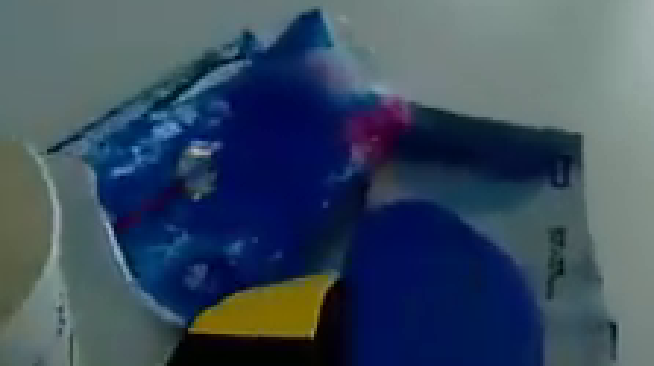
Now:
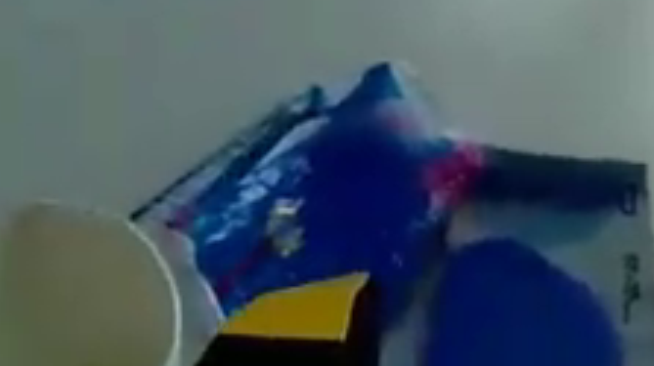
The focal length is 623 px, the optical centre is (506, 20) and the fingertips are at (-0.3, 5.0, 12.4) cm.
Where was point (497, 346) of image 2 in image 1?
[410, 313]
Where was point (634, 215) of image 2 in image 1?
[566, 188]
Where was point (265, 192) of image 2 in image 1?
[179, 131]
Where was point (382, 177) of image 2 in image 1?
[304, 127]
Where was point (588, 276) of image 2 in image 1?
[512, 247]
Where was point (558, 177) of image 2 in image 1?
[488, 142]
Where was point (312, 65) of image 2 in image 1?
[250, 13]
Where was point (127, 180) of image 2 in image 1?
[52, 113]
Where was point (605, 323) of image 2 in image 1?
[528, 297]
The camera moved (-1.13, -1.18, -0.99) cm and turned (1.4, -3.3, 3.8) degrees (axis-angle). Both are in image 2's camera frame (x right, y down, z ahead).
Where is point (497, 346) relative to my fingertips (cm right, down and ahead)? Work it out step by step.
In image 1: (410, 313)
Lens distortion: too large to triangulate
Depth ≈ 20.2 cm
Right of the camera ≈ -0.3 cm
Down from the camera ≈ 11.7 cm
From the fingertips = (right, down, depth) − fingertips = (-0.3, 11.7, 20.2) − (-0.3, 5.0, 12.4) = (0.0, 6.7, 7.8) cm
Is that point where the fingertips would close? no
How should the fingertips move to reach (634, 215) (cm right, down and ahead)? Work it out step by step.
In image 1: (566, 188)
Lens distortion: too large to triangulate
Depth ≈ 26.9 cm
Right of the camera ≈ 5.8 cm
Down from the camera ≈ 8.8 cm
From the fingertips = (right, down, depth) − fingertips = (5.8, 8.8, 26.9) − (-0.3, 5.0, 12.4) = (6.1, 3.8, 14.5) cm
Is that point where the fingertips would close? no
